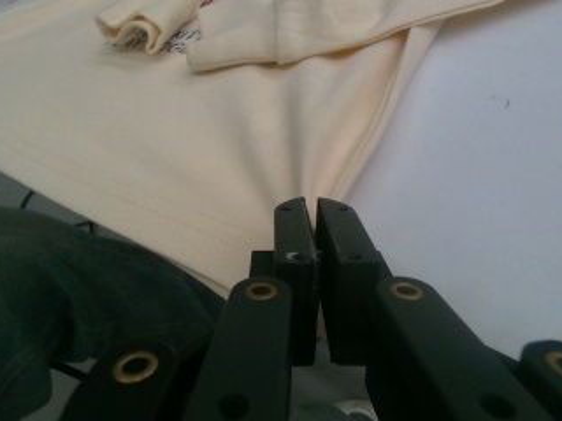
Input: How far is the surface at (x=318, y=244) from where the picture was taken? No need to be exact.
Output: ~93 millimeters
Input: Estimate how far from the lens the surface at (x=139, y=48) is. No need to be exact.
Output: ~243 millimeters
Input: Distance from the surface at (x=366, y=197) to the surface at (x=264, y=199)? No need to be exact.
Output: ~32 millimeters
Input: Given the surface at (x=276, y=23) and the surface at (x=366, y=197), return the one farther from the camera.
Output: the surface at (x=276, y=23)
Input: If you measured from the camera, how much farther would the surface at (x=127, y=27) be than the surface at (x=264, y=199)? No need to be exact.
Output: ~108 millimeters
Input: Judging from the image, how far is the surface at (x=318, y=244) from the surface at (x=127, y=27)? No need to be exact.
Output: ~211 millimeters
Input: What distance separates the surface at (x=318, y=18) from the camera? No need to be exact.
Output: ~202 millimeters
